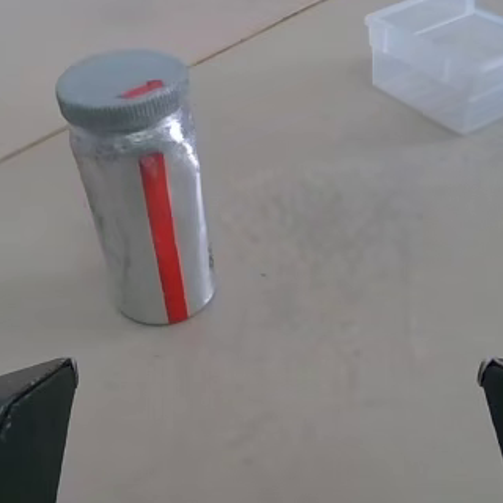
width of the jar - 1.7 inches
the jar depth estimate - 9.0 inches
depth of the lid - 8.4 inches
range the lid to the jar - 1.6 inches
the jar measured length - 4.2 inches
